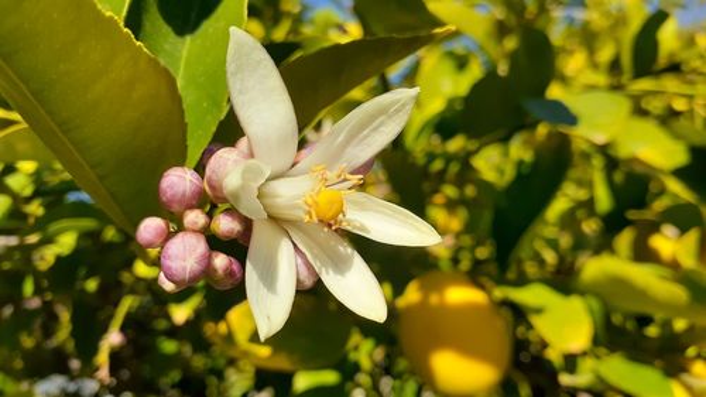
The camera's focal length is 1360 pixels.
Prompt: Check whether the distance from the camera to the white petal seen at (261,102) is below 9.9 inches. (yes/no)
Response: Yes

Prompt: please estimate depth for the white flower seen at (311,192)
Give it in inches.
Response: 8.1 inches

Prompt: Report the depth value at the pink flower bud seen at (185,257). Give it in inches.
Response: 7.7 inches

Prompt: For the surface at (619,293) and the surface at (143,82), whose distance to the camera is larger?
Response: The surface at (619,293)

